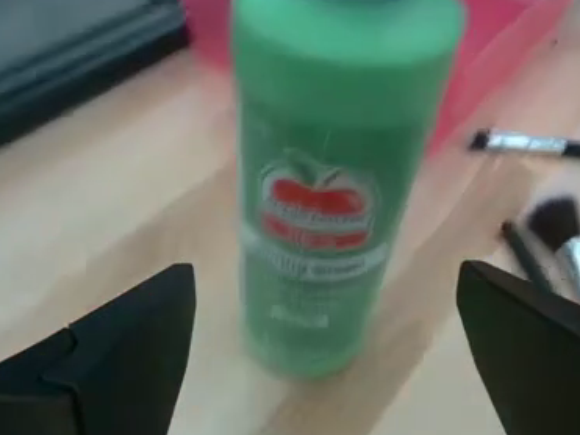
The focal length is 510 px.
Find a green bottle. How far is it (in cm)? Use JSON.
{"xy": [346, 22], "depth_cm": 9.6}
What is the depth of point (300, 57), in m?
0.097
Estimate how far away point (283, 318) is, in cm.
16.2
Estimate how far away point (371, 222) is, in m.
0.128
